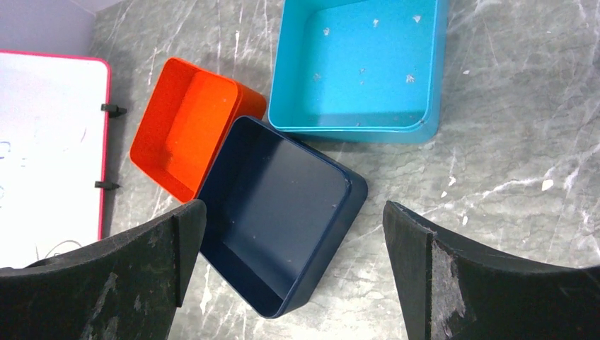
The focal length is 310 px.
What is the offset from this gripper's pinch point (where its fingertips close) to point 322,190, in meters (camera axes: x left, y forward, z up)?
(-0.026, 0.231, -0.009)

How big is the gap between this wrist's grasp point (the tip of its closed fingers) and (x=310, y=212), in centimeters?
23.8

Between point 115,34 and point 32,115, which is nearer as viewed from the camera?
point 32,115

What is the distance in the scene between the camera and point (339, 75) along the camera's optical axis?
1.282 ft

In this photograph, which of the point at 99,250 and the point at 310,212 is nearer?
the point at 99,250

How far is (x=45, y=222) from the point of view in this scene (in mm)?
570

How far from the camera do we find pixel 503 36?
30.7 centimetres

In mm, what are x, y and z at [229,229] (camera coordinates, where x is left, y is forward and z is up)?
(110, 446, -88)

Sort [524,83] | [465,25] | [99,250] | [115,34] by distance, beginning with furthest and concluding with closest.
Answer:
[115,34] → [465,25] → [524,83] → [99,250]

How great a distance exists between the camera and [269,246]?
40.7cm

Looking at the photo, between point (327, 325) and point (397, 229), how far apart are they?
0.920 ft

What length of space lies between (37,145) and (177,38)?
333 mm

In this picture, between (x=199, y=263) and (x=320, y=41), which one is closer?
(x=320, y=41)

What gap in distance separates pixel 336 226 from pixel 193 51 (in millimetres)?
423

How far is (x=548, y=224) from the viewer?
10.57 inches

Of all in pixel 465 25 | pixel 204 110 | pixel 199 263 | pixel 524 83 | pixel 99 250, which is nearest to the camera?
pixel 99 250

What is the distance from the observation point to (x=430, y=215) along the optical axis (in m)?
0.318

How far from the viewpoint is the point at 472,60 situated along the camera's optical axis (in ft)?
1.045

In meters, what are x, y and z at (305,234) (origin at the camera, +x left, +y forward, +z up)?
(0.000, 0.384, -0.082)

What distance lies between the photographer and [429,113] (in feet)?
0.920

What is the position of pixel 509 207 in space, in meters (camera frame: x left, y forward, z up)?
(-0.190, 0.285, -0.037)

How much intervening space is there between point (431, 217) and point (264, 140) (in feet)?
0.788

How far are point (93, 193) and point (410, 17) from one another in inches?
24.50

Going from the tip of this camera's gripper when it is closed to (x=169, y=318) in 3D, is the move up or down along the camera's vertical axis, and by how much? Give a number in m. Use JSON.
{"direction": "down", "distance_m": 0.035}

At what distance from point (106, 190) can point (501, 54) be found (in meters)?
0.696

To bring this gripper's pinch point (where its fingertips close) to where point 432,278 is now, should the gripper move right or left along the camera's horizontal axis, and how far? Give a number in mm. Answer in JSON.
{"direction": "right", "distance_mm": 43}

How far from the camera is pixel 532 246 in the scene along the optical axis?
272mm
